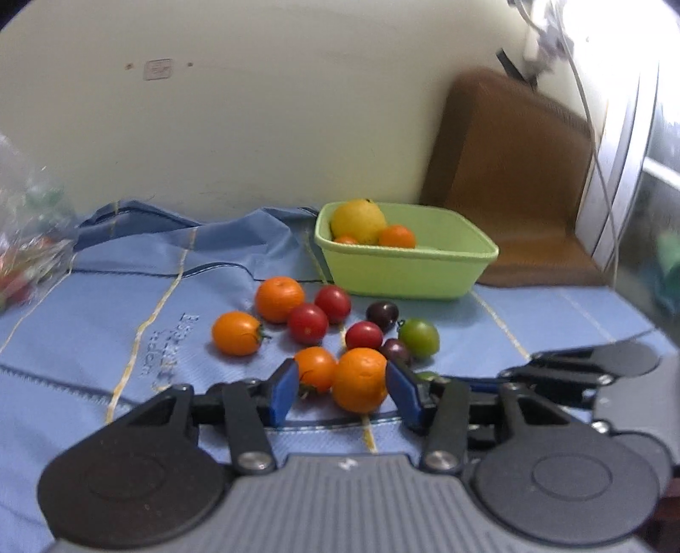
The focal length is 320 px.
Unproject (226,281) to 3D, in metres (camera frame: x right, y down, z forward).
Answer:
(-0.109, -0.010, 0.269)

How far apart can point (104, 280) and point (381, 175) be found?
353mm

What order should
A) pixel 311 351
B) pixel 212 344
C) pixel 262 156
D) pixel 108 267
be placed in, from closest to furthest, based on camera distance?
pixel 311 351 → pixel 212 344 → pixel 108 267 → pixel 262 156

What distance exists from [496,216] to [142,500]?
50.2cm

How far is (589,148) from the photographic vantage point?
0.412 m

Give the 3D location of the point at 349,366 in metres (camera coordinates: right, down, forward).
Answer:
(0.001, 0.040, 0.168)

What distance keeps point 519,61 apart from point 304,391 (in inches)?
19.97

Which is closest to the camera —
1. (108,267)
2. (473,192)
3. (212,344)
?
(212,344)

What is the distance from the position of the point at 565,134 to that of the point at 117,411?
64.3 cm

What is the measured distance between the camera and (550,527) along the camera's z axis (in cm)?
3.5

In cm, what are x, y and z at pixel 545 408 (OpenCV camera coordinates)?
(5.6, 3.3, 7.3)

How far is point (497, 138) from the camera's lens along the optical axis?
364mm

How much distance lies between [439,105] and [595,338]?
0.342 metres

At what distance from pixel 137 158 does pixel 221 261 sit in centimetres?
18.3

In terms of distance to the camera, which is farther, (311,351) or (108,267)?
(108,267)

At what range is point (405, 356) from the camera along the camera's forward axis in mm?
205

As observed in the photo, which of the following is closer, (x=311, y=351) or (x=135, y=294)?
(x=311, y=351)

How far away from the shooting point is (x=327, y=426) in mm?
167

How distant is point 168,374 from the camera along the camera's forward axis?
17.6 centimetres

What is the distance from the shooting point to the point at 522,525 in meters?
0.037

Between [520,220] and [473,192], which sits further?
[520,220]

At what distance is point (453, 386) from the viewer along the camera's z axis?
0.101 m

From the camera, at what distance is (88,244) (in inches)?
11.27
